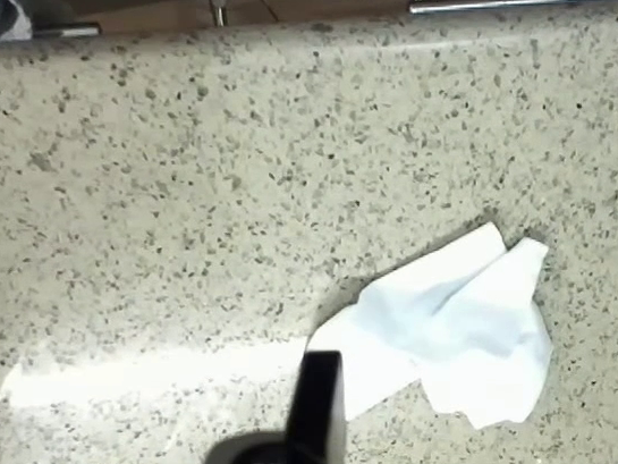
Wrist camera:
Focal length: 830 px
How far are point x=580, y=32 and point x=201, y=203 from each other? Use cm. approximately 19cm
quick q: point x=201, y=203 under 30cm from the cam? no
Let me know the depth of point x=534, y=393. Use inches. approximately 17in
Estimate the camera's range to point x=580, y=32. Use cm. approximately 39cm
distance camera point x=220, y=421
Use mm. approximately 435mm
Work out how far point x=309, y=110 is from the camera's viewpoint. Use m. approximately 0.39m
